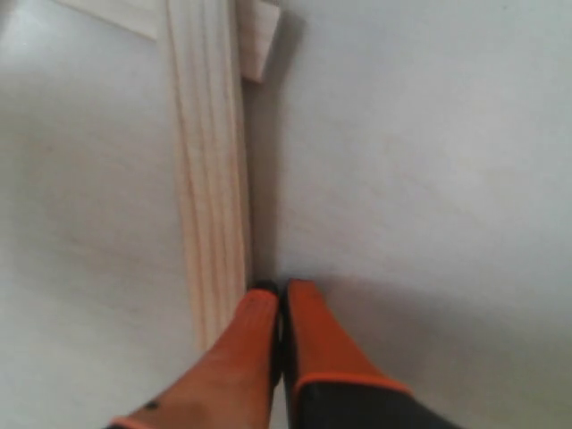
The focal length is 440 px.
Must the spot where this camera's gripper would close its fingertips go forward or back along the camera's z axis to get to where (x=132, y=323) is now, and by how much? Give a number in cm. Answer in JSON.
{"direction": "forward", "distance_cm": 2.1}

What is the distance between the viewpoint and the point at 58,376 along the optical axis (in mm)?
154

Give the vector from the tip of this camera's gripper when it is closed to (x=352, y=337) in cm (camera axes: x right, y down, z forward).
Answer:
(2.0, 0.9, 0.6)

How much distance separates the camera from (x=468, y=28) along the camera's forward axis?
3.95 inches

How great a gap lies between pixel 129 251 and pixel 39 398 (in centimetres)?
7.2

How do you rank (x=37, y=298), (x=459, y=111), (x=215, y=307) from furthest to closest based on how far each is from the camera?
(x=37, y=298) > (x=215, y=307) > (x=459, y=111)

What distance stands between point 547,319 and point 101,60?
0.14m

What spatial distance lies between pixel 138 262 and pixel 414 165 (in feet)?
0.28

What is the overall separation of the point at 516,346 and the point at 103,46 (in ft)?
0.44

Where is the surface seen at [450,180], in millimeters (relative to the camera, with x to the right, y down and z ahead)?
(41, -4, 109)

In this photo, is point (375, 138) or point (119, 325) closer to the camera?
point (375, 138)

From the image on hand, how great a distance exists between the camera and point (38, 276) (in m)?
0.14

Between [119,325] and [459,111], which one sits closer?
[459,111]

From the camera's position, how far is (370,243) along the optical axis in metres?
0.12

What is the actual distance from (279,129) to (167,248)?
5.0 centimetres

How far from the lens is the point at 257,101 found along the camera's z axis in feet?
0.38

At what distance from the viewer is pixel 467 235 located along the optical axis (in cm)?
11.2

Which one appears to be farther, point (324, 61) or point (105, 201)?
point (105, 201)

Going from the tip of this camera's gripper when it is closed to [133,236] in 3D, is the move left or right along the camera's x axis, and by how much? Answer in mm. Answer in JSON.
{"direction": "left", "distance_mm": 45}

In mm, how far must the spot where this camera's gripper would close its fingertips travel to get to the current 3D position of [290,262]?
14

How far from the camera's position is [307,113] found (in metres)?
0.11

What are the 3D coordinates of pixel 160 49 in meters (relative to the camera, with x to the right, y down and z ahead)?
(-0.030, -0.035, 0.107)

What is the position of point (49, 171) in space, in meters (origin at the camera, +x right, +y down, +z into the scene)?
(-0.071, -0.007, 0.134)

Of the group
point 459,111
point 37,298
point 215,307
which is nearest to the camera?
point 459,111

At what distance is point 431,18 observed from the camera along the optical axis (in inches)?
3.99

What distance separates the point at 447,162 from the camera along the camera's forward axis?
4.27 inches

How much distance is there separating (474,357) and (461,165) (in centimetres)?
5.3
